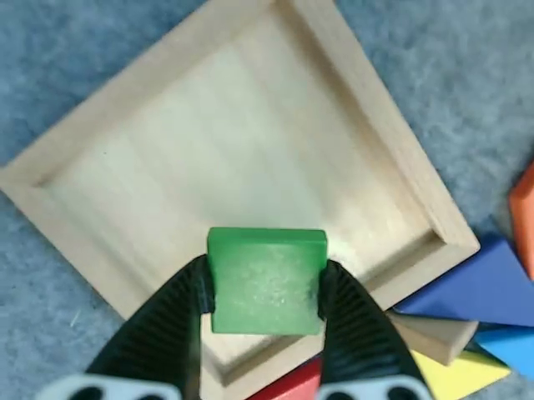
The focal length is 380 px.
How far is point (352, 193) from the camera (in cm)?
13.7
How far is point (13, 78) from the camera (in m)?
0.122
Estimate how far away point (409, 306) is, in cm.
14.1
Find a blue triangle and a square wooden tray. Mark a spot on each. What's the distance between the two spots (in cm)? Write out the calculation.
Blue triangle: pixel (476, 283), depth ≈ 13.9 cm
Square wooden tray: pixel (249, 142), depth ≈ 13.0 cm
Difference across the image ≈ 9.7 cm
Depth difference = 13.9 - 13.0 = 0.9 cm
Straight-line distance = √(difference across the image² + depth difference²) = √(9.7² + 0.9²) = 9.7 cm
